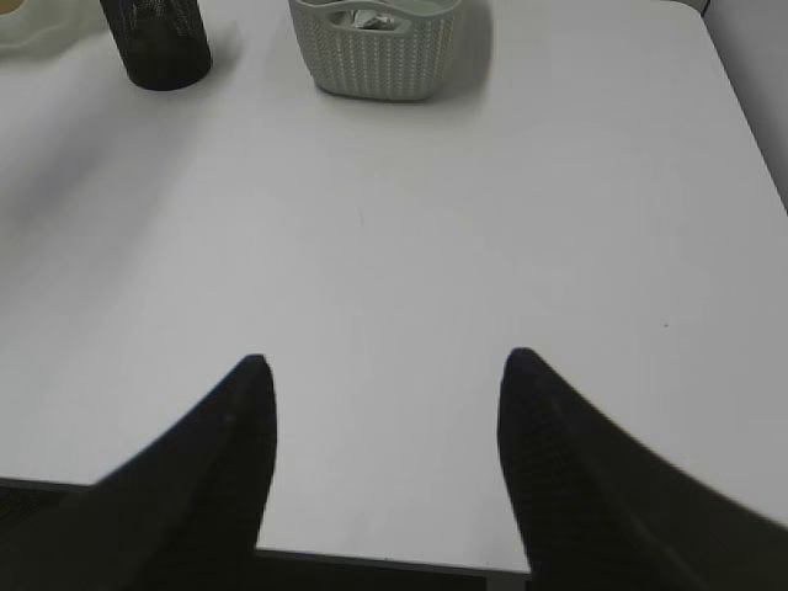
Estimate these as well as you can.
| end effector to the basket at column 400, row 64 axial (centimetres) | 42.1 |
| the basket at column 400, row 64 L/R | right |
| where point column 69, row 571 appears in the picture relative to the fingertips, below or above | below |
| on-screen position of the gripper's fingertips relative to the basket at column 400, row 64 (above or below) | below |
